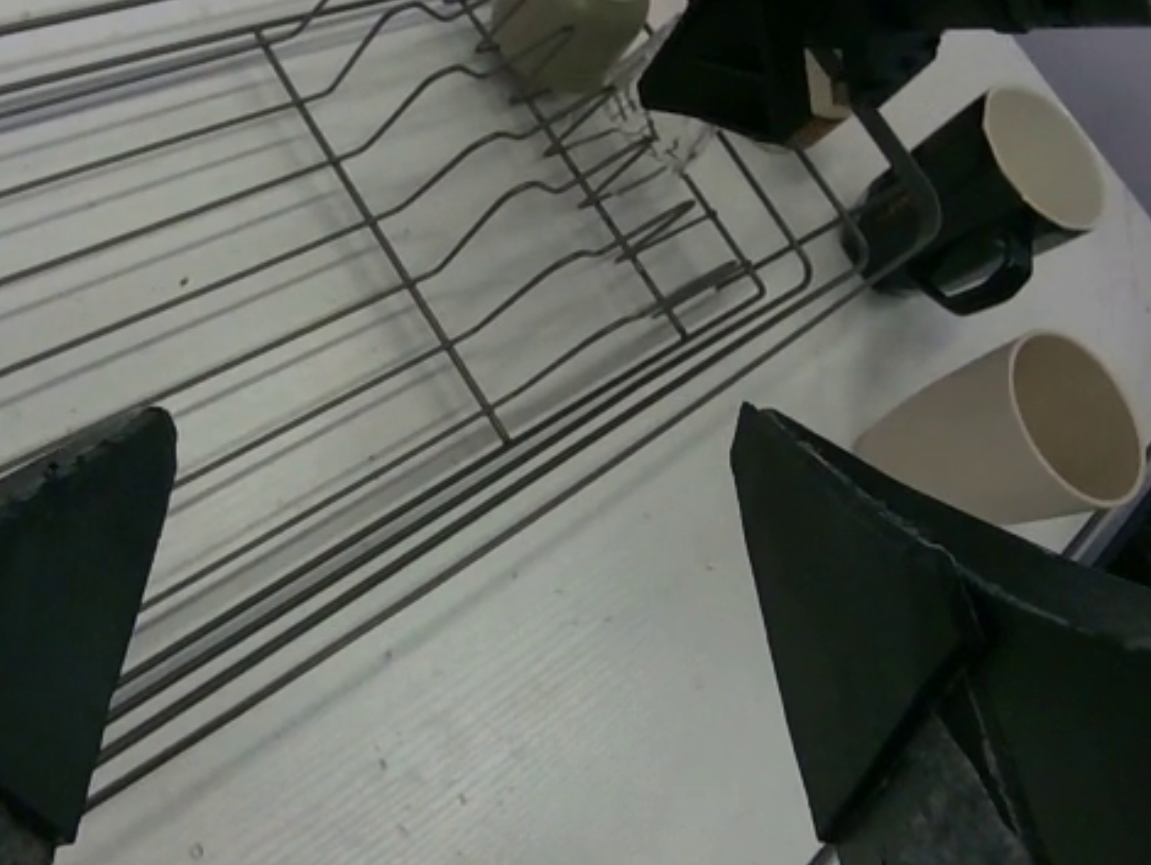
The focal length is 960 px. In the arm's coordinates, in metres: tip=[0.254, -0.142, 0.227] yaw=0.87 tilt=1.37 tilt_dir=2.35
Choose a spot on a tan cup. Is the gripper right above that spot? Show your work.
Tan cup: at (1022, 434)
Going straight down, the gripper lands at: (214, 665)
Gap right in the image ≈ 0.291 m
Gap up in the image ≈ 0.089 m
Image right, in the arm's axes = (cos(yaw), sin(yaw)) = (cos(0.87), sin(0.87)) = (0.645, 0.764)
Image up, in the arm's axes = (-sin(yaw), cos(yaw)) = (-0.764, 0.645)
Move = gap right × image right + gap up × image up = 0.291 × (0.645, 0.764) + 0.089 × (-0.764, 0.645) = (0.120, 0.280) m
Goal = tip + move = (0.254, -0.142) + (0.120, 0.280) = (0.374, 0.138) m
Distance to move = √(0.120² + 0.280²) = 0.305 m
Lined up (within 0.02 m)? 0.305 ≥ 0.02, so no
